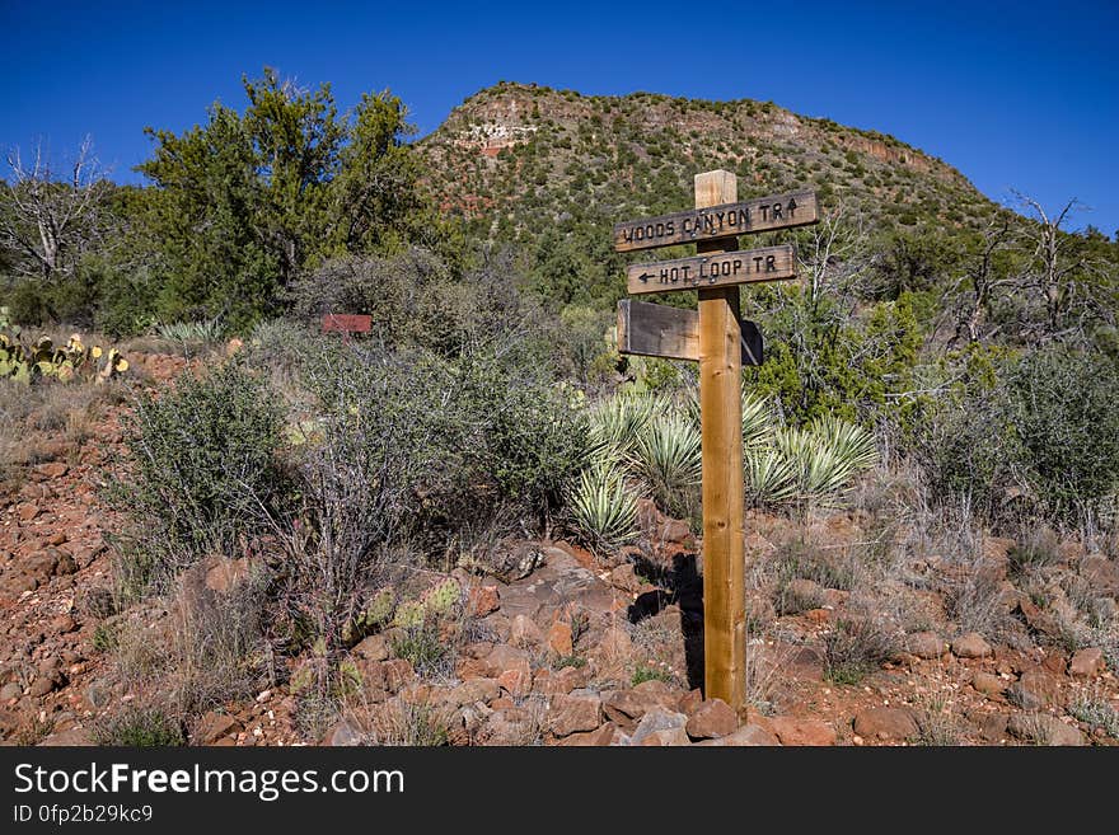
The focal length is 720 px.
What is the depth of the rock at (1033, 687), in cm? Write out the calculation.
Opposite edges: (1007, 692), (1060, 692)
Physical size ≈ 28.1 cm
Apparent size = 1060 - 1007 = 53 px
Depth = focal length · physical size / apparent size = 720 · 28.1 / 53 = 381.7 cm
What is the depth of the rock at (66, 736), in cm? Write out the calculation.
Opposite edges: (38, 745), (95, 743)
Physical size ≈ 26.6 cm
Apparent size = √((95 - 38)² + (745 - 743)²) = 57 px
Depth = focal length · physical size / apparent size = 720 · 26.6 / 57 = 336.0 cm
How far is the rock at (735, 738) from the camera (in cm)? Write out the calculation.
Opposite edges: (697, 744), (781, 744)
Physical size ≈ 36.2 cm
Apparent size = 781 - 697 = 84 px
Depth = focal length · physical size / apparent size = 720 · 36.2 / 84 = 310.3 cm
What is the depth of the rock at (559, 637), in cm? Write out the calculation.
Opposite edges: (561, 621), (561, 657)
Physical size ≈ 20.7 cm
Apparent size = 657 - 621 = 36 px
Depth = focal length · physical size / apparent size = 720 · 20.7 / 36 = 414.0 cm
